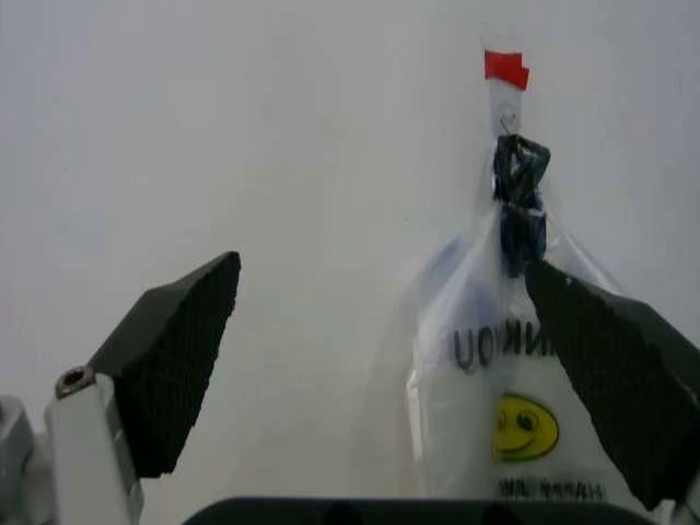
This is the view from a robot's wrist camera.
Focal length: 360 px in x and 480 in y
Query: Estimate depth: the spot at pixel (93, 273). In mm, please. Number only.
Result: 353
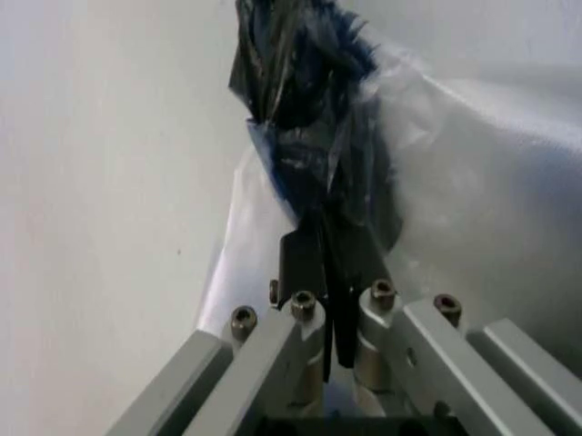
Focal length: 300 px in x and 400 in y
Query: Estimate depth: the spot at pixel (122, 226). In mm, please. Number only.
Result: 237
